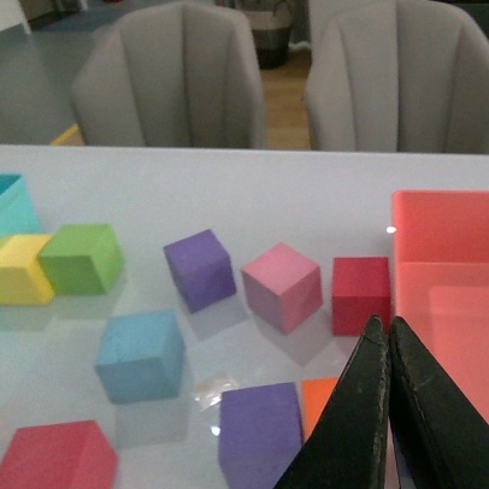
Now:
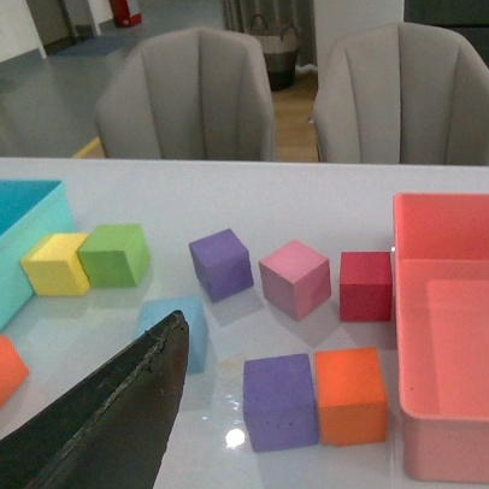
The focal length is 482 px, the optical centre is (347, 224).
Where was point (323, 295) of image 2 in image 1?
[313, 305]
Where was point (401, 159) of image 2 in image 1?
[399, 146]
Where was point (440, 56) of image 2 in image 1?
[441, 33]
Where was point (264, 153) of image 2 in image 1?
[252, 138]
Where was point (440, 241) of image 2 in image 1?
[443, 242]
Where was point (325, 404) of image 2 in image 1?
hidden
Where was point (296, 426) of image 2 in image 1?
[281, 469]
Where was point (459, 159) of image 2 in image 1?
[461, 145]
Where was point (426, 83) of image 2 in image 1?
[427, 63]
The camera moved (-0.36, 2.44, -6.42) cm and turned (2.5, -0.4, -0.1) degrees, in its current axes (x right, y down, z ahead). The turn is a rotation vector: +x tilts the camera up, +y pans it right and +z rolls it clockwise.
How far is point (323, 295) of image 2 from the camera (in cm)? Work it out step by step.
Match in image 1: (313, 305)
Lens distortion: small
With the camera's turn undone = (313, 305) rotated by (-2.5, 0.4, 0.1) degrees = (316, 327)
Disparity in y = 327 − 295 = 32 px
Pixels from centre = 327 − 224 = 103 px
Depth = (focal length × move down − pixels from centre × move ahead) ÷ disparity = (482 × 2.44 − 103 × (-6.42)) ÷ 32 = (1176.08 − (-661.26)) ÷ 32 = 1837.34 ÷ 32 = 57.4 cm
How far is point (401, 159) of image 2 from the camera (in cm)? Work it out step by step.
Match in image 1: (399, 146)
Lens distortion: small
With the camera's turn undone = (399, 146) rotated by (-2.5, 0.4, 0.1) degrees = (402, 167)
Disparity in y = 167 − 159 = 8 px, too small to triangulate
Depth ≈ 117.1 cm
